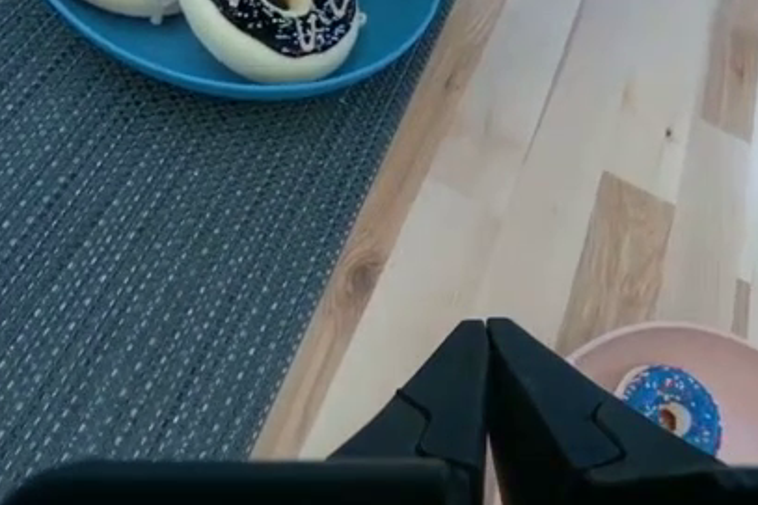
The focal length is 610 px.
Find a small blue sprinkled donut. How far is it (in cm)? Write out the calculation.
Location: (660, 390)
Edge pixels: (629, 372), (720, 427)
Span in the image = sqrt((720 - 629)^2 + (427 - 372)^2) = 106 px
Real span ≈ 4.5 cm
Distance from the camera = focal length * real span / span in the image = 610 * 4.5 / 106 = 25.9 cm
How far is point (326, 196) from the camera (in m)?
0.28
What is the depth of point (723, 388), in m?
0.28
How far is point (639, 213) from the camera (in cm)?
32.7
